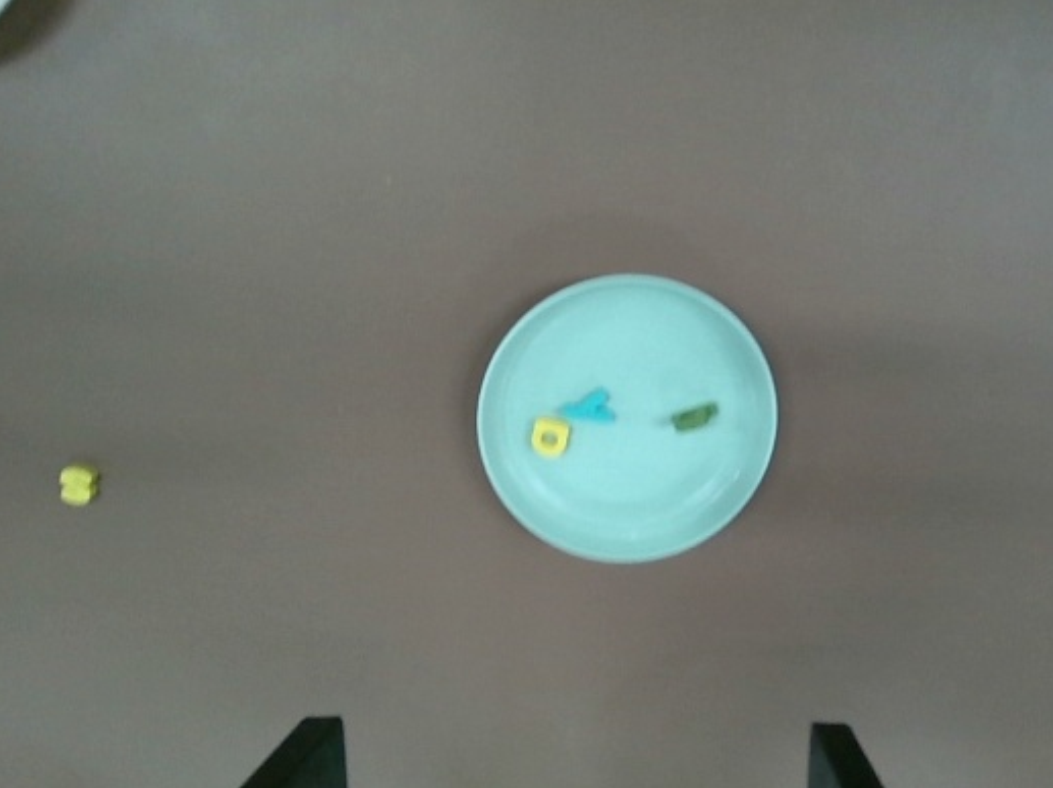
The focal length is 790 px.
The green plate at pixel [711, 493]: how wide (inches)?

7.8 inches

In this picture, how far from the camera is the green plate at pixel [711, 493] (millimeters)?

559 millimeters

